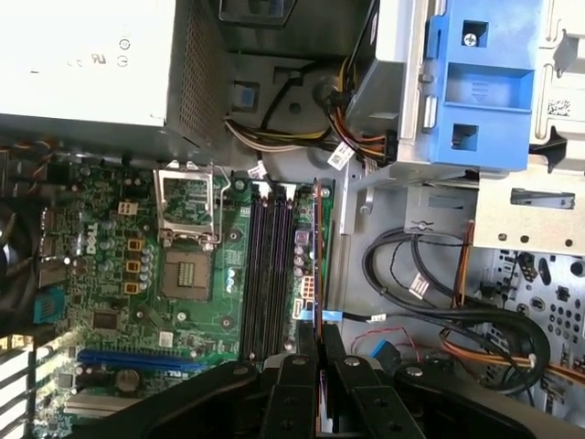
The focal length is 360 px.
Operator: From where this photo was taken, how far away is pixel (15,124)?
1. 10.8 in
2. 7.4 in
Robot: 2.
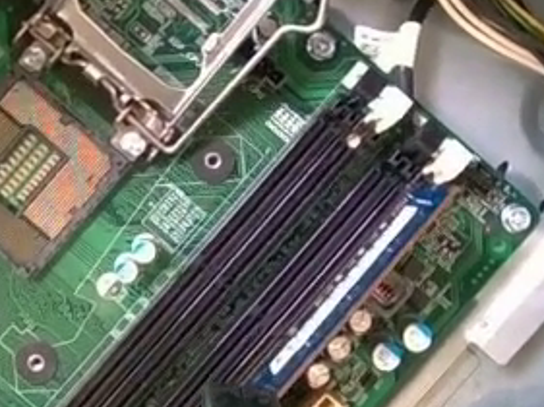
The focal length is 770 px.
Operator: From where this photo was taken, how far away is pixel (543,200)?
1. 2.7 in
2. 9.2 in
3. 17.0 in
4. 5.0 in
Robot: 2.
